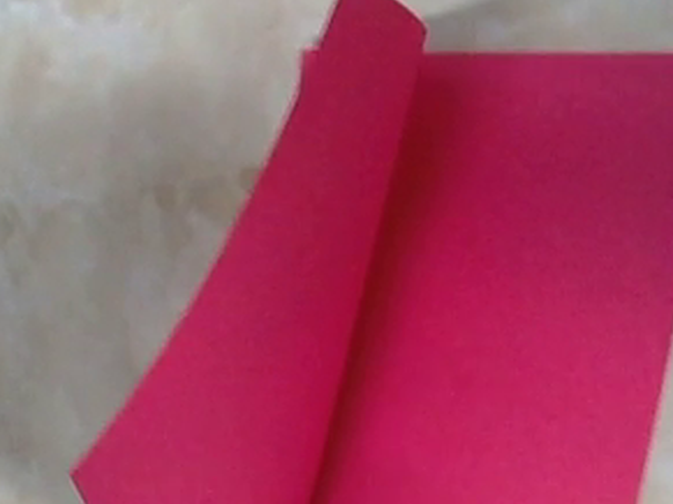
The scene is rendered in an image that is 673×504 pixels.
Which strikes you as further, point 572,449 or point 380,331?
point 380,331

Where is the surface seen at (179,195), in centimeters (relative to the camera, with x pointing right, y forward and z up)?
(-4.3, 24.8, 1.5)

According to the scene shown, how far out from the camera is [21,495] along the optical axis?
31.1 centimetres

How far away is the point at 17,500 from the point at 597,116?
245mm

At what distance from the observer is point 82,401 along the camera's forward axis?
0.282m

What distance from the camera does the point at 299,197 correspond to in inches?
6.26

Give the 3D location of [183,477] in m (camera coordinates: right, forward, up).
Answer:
(-0.029, 0.166, -0.042)

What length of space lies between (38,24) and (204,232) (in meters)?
0.114

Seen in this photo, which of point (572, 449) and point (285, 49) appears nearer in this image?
point (572, 449)

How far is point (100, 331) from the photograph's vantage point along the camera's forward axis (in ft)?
0.900

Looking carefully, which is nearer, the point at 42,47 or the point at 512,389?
the point at 512,389

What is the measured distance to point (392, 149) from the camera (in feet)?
0.573

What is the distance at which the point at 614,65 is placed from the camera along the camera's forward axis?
0.162 metres

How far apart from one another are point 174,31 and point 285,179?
0.111m

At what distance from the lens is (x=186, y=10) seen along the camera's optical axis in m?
0.246

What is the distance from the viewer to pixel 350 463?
0.200 meters

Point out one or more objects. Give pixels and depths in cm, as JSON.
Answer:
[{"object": "paper", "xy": [486, 350], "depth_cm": 17.7}]

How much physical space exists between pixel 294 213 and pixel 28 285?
0.178 m
